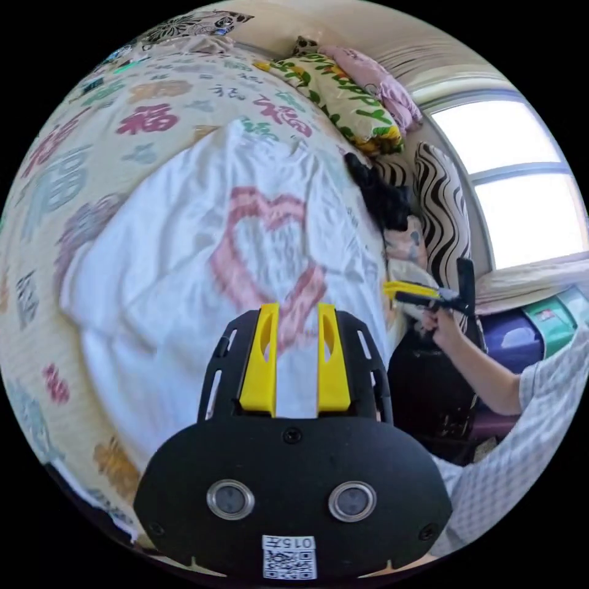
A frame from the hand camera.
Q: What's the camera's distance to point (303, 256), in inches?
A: It's about 12.4 in away.
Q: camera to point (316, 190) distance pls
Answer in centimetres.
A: It's 37.9 cm away.
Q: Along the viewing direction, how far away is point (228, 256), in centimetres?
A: Roughly 22.5 cm from the viewpoint.
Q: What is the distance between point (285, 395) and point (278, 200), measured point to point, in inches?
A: Roughly 13.6 in.
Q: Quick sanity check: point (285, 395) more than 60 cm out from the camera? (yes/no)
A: no
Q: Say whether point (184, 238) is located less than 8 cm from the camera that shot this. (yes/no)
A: no
